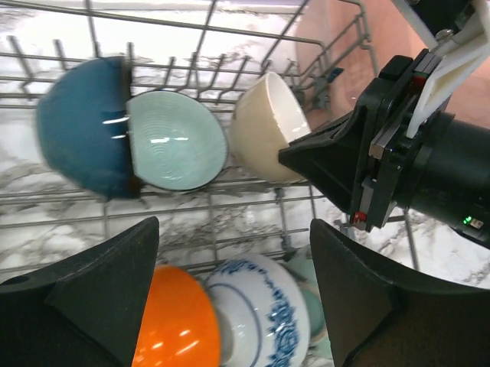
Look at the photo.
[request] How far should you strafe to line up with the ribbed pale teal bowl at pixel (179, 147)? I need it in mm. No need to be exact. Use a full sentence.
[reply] The lateral shift required before the jaws line up with the ribbed pale teal bowl at pixel (179, 147) is 70 millimeters left.
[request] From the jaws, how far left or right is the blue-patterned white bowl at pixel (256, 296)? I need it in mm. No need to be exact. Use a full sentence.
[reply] The side offset from the fingertips to the blue-patterned white bowl at pixel (256, 296) works out to 14 millimeters right.
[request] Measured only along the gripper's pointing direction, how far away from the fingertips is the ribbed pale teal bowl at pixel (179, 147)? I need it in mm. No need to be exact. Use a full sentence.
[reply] The forward offset of the ribbed pale teal bowl at pixel (179, 147) from the gripper's fingertips along the tool axis is 172 millimeters.
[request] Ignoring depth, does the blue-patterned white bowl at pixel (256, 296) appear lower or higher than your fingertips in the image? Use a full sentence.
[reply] The blue-patterned white bowl at pixel (256, 296) is lower in the image.
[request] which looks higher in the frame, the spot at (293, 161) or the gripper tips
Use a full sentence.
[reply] In the frame, the spot at (293, 161) appears higher than the gripper tips.
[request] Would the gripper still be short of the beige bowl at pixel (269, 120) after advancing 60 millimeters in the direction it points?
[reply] yes
